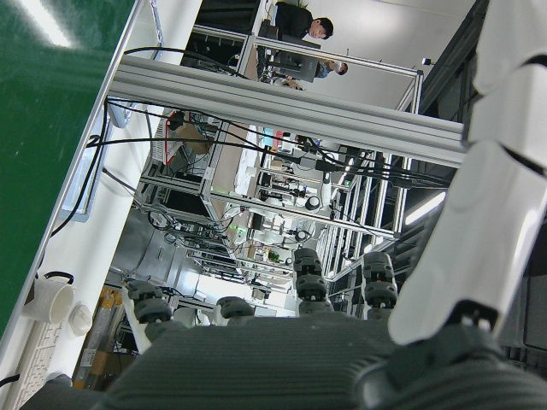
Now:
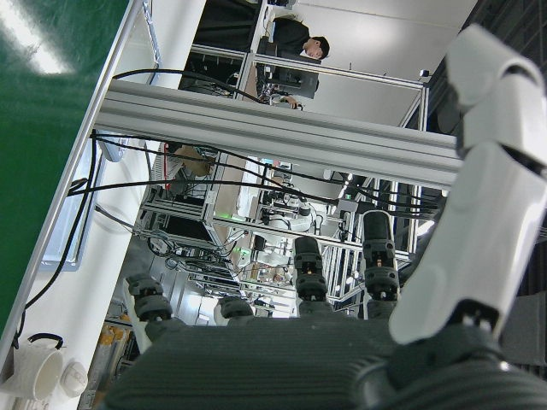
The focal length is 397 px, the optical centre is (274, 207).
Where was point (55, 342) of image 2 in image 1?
[67, 279]
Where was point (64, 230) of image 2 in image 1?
[77, 183]
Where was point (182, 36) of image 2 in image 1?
[184, 16]
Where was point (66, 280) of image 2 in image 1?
[76, 229]
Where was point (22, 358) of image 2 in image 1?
[40, 287]
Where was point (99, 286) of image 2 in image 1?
[104, 241]
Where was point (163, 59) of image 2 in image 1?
[166, 38]
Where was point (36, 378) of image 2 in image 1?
[52, 304]
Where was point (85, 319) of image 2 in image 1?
[91, 268]
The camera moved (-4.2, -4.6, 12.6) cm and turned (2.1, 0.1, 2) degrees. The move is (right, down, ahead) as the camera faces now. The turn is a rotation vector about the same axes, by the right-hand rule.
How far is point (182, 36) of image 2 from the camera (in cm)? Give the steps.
In image 1: (184, 16)
Lens distortion: small
Without the rotation = (184, 16) rotated by (-2.1, -0.1, -2) degrees = (179, 37)
Shift in x = 179 - 182 = -3 px, too small to triangulate
Estimated depth: about 130.3 cm
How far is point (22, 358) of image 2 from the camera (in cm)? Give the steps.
In image 1: (40, 287)
Lens distortion: small
Without the rotation = (40, 287) rotated by (-2.1, -0.1, -2) degrees = (40, 311)
Shift in y = 311 - 358 = -47 px
Pixels from centre = 311 - 207 = 104 px
Depth = (focal length * move down - pixels from centre * move ahead) / shift = (397 * (-4.6) - 104 * 12.6) / (-47) = (-1826.2 - 1310.4) / (-47) = -3136.6 / (-47) = 66.7 cm
